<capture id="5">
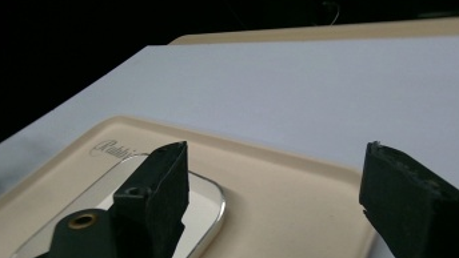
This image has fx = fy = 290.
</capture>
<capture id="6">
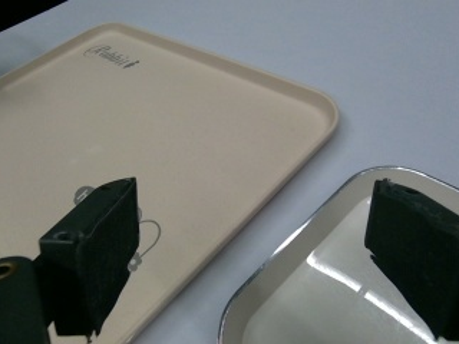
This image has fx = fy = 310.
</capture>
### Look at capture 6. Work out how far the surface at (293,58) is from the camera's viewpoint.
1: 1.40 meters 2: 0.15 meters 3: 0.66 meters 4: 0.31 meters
4: 0.31 meters

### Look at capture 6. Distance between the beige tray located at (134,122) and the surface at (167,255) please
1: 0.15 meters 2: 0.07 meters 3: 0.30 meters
1: 0.15 meters

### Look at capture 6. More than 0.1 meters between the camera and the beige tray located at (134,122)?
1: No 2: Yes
2: Yes

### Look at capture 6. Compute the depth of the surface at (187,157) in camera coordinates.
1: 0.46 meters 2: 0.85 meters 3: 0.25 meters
3: 0.25 meters

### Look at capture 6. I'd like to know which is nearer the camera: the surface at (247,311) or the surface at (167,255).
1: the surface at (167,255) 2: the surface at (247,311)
2: the surface at (247,311)

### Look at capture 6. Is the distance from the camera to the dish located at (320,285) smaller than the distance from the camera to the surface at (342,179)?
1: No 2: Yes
2: Yes

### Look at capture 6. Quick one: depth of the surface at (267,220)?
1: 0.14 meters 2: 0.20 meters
2: 0.20 meters

